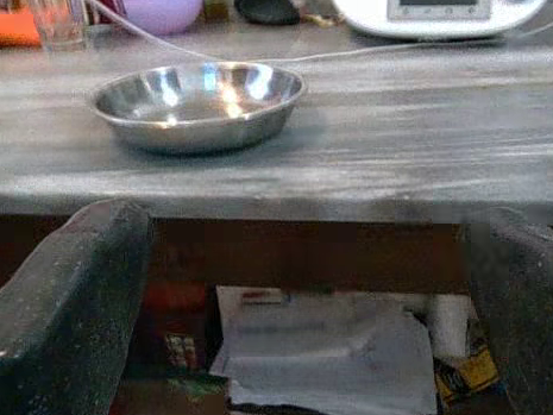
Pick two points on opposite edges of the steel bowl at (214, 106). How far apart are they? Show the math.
Real size ≈ 12.8 cm
Edges: (102, 118), (300, 98)
Size in the image = √((300 - 102)² + (118 - 98)²) = 199 px
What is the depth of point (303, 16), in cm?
80.1
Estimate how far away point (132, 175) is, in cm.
29.9
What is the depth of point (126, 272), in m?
0.08
